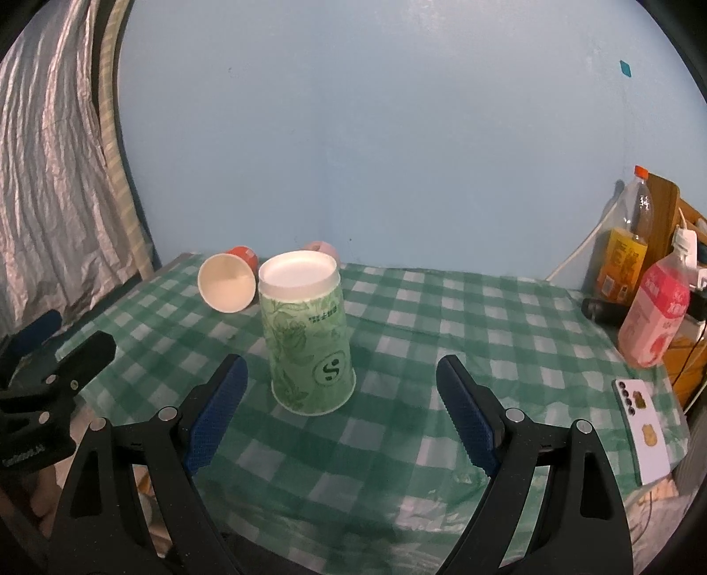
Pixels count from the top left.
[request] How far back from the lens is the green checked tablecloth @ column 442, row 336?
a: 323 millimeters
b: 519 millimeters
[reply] a
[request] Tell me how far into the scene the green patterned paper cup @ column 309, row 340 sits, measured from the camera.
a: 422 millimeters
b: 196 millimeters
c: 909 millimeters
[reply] b
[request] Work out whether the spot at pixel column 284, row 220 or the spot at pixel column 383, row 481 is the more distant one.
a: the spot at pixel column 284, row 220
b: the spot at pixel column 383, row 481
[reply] a
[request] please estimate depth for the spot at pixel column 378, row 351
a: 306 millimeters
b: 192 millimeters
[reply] a
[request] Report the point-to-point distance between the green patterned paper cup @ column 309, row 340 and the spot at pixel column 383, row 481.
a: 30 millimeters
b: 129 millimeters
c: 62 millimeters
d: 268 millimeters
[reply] b
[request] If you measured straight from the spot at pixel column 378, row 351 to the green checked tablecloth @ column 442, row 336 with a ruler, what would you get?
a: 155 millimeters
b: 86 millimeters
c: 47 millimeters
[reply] b
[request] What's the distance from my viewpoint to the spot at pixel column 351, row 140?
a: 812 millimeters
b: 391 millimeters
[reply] b
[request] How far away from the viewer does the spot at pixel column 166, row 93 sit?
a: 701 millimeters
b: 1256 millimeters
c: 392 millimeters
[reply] c
